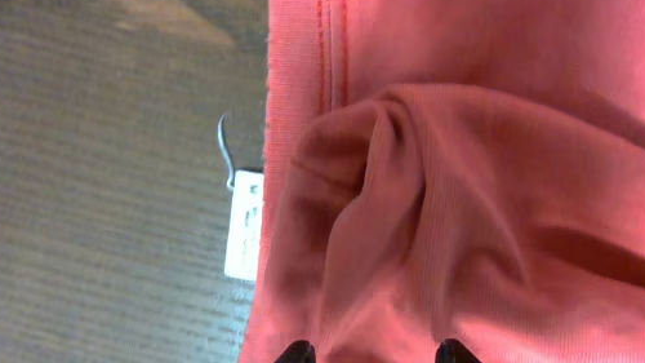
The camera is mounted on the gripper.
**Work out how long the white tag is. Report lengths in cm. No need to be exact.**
3

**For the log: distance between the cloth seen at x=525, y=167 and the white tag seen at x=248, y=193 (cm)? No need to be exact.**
8

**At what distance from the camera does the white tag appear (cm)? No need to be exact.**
12

